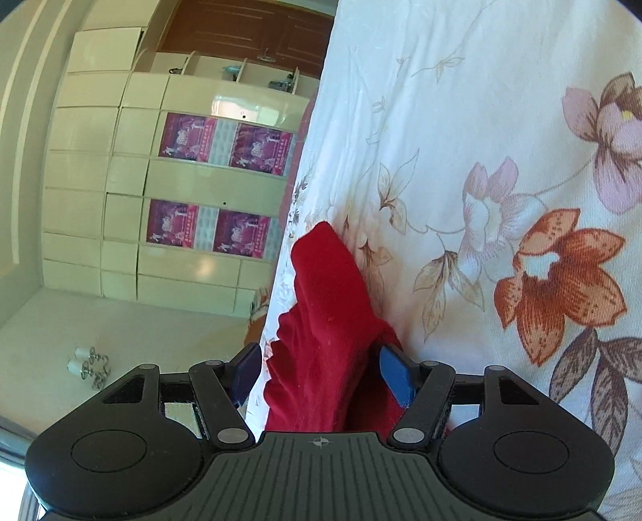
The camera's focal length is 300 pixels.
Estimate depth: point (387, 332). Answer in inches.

6.0 in

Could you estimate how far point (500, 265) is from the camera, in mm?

112 mm

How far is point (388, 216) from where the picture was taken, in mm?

210 mm

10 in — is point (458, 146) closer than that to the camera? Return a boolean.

True

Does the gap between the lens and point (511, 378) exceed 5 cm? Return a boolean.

True

